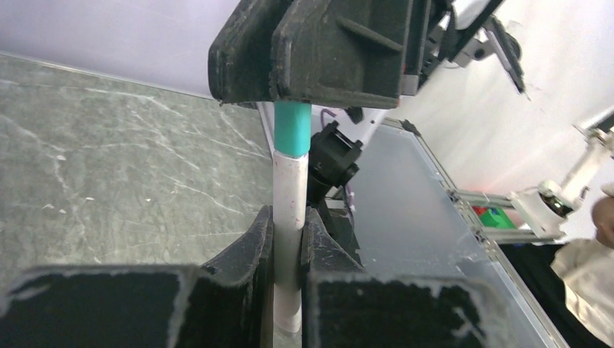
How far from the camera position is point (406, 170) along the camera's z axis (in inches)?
32.12

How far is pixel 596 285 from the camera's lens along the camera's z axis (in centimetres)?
83.0

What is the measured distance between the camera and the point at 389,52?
0.406 ft

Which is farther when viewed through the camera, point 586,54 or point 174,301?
point 586,54

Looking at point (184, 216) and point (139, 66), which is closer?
point (184, 216)

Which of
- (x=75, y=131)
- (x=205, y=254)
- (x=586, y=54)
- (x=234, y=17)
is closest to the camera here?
(x=234, y=17)

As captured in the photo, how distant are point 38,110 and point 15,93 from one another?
4.0 centimetres

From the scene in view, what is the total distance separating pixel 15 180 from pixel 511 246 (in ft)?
3.52

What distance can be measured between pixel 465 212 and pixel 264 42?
84.0cm

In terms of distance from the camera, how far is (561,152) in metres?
2.12

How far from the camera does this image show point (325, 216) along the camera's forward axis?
55.7 centimetres

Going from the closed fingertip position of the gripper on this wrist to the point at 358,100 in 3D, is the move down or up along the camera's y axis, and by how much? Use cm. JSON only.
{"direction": "up", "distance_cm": 4.6}

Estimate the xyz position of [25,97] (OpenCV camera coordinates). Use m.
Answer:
(-0.405, -0.113, 0.446)

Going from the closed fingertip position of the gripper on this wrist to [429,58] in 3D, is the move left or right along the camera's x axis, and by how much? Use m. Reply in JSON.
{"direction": "right", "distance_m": 0.109}

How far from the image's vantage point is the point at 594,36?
1260 millimetres

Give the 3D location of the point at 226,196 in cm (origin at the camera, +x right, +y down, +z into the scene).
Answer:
(-12.5, 3.3, 49.5)

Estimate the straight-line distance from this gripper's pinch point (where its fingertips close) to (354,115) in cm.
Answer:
32.9

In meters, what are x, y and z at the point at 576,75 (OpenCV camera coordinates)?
(1.274, -0.471, 1.456)

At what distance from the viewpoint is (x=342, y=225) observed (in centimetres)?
56.3

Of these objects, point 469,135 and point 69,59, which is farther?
point 469,135

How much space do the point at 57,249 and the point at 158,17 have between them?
0.42m

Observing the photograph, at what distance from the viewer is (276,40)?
74 mm

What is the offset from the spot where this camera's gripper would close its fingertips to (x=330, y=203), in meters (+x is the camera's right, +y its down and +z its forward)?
(0.052, 0.034, 0.440)

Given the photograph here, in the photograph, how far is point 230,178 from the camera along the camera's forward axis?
1.718ft

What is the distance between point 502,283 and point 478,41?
0.56 m

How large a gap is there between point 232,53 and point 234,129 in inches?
21.52

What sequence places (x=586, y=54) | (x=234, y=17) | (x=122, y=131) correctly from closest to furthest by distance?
1. (x=234, y=17)
2. (x=122, y=131)
3. (x=586, y=54)
